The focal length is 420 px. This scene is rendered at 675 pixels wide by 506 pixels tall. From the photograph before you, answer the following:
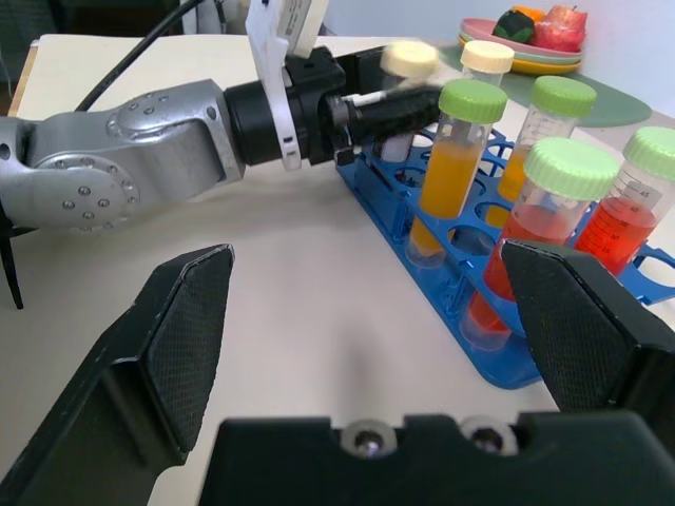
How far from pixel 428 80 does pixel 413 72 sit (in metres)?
0.01

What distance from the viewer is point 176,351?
70 millimetres

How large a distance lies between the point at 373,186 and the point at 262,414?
173 mm

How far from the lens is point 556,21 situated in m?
0.62

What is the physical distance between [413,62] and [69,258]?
0.24 metres

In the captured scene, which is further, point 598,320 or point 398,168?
point 398,168

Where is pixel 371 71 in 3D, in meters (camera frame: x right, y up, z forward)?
(0.025, 0.119, 0.274)

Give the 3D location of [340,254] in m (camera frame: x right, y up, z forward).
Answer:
(0.004, -0.002, 0.280)

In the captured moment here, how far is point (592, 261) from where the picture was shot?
7.7 centimetres

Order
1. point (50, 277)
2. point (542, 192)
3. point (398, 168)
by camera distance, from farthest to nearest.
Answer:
point (398, 168) > point (50, 277) > point (542, 192)

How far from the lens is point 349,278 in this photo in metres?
0.26

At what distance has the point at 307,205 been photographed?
1.043 ft

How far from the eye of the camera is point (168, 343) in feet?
0.22

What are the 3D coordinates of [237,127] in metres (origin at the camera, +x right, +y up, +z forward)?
(-0.054, 0.070, 0.233)

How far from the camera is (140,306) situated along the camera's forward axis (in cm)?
6.9

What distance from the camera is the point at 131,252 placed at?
0.846 ft

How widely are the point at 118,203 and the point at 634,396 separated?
0.23 meters

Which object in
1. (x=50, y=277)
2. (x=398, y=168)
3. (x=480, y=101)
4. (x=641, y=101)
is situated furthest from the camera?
(x=641, y=101)

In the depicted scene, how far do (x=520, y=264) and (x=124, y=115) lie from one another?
0.21m

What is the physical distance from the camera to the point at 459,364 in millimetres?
223

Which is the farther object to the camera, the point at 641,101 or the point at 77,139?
the point at 641,101

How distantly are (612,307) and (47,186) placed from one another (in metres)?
0.23

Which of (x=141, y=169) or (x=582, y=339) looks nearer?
(x=582, y=339)
